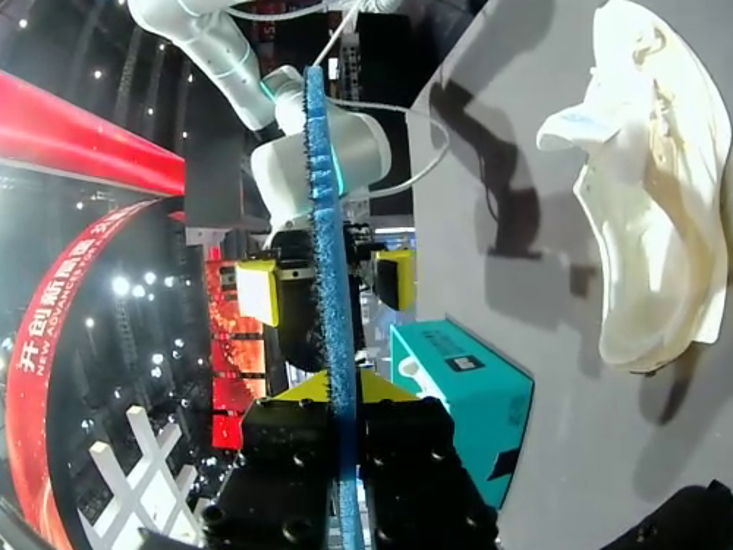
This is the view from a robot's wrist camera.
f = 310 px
(1) Give me the direct distance from the surface at (472,189) to the surface at (123,270). Round it.
Solution: 527 centimeters.
(2) Give me the direct distance from the surface at (398,19) to the surface at (487,481). Round it.
Solution: 310 centimeters.
(3) Give me the direct distance from the surface at (452,412) to the surface at (430,166). Round it.
Solution: 58 centimeters.
(4) Farther one, the surface at (472,189) or the surface at (430,166)?
Solution: The surface at (430,166).
